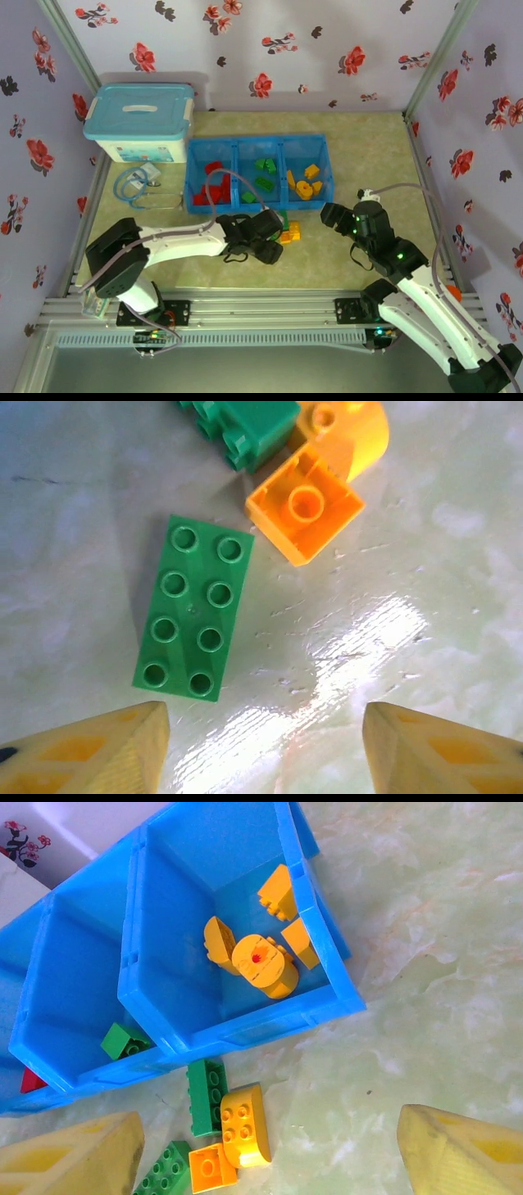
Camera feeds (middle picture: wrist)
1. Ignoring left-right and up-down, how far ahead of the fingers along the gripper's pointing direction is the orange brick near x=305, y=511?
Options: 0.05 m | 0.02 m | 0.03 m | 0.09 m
0.05 m
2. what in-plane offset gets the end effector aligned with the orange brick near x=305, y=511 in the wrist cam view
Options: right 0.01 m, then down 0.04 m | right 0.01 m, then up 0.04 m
right 0.01 m, then up 0.04 m
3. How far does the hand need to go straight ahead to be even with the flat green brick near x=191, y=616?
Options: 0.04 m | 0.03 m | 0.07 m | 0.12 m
0.03 m
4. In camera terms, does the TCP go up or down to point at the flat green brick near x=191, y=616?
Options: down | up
up
